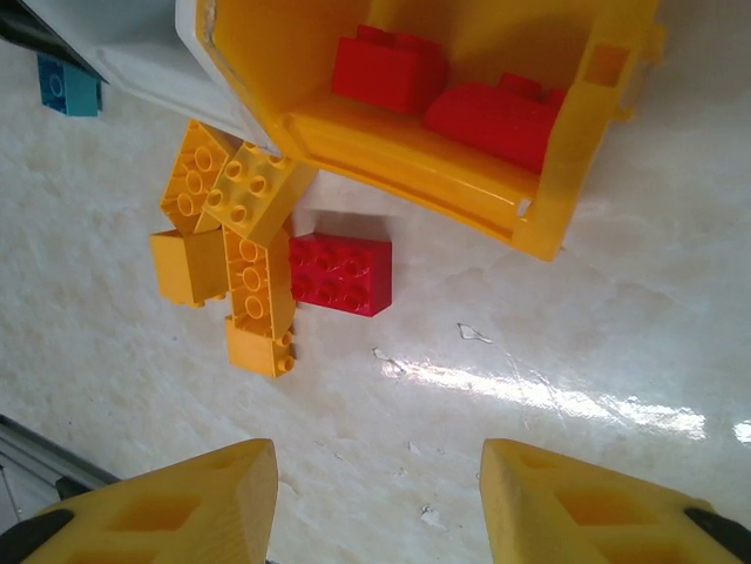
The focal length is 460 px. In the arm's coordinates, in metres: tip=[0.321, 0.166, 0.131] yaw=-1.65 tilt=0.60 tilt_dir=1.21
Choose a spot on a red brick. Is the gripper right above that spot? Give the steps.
Red brick: at (340, 273)
Going straight down, the gripper lands at: (535, 301)
Gap right in the image ≈ -0.085 m
Gap up in the image ≈ 0.004 m
Image right, in the arm's axes = (cos(yaw), sin(yaw)) = (cos(-1.65), sin(-1.65)) = (-0.079, -0.997)
Image up, in the arm's axes = (-sin(yaw), cos(yaw)) = (0.997, -0.079)
Move = gap right × image right + gap up × image up = -0.085 × (-0.079, -0.997) + 0.004 × (0.997, -0.079) = (0.011, 0.084) m
New position = tip + move = (0.321, 0.166) + (0.011, 0.084) = (0.332, 0.250) m
Distance to move = √(0.011² + 0.084²) = 0.085 m
Lined up (within 0.02 m)? 0.085 ≥ 0.02, so no
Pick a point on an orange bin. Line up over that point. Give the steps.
Orange bin: at (411, 147)
Going straight down, the gripper lands at: (535, 301)
Gap right in the image ≈ -0.035 m
Gap up in the image ≈ 0.060 m
Image right, in the arm's axes = (cos(yaw), sin(yaw)) = (cos(-1.65), sin(-1.65)) = (-0.079, -0.997)
Image up, in the arm's axes = (-sin(yaw), cos(yaw)) = (0.997, -0.079)
Move = gap right × image right + gap up × image up = -0.035 × (-0.079, -0.997) + 0.060 × (0.997, -0.079) = (0.063, 0.030) m
New position = tip + move = (0.321, 0.166) + (0.063, 0.030) = (0.384, 0.196) m
Distance to move = √(0.063² + 0.030²) = 0.070 m
Lined up before the move (within 0.02 m)? 0.070 ≥ 0.02, so no
